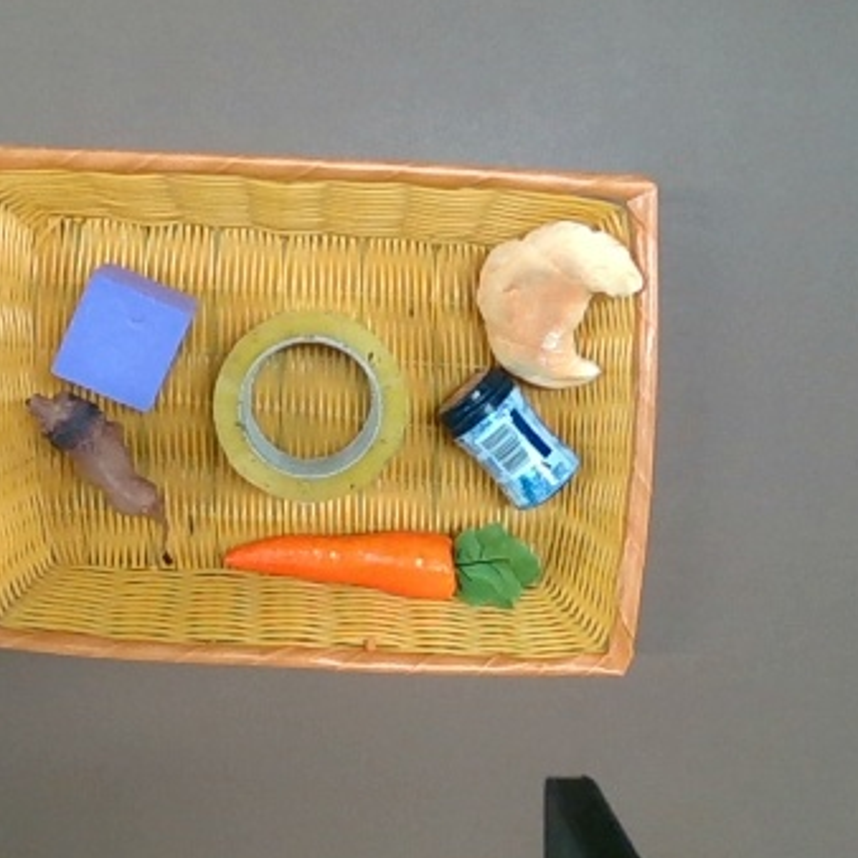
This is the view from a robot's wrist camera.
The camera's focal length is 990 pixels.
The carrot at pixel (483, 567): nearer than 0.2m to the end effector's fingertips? nope
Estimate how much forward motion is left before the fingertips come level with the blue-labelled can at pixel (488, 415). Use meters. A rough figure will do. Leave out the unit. 0.41
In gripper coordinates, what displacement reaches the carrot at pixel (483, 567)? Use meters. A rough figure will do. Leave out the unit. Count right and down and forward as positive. 0.11, 0.07, 0.43
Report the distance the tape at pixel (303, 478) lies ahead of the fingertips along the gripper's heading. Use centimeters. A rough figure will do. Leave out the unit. 42
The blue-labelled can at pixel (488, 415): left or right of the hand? right
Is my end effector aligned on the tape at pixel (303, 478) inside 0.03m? yep
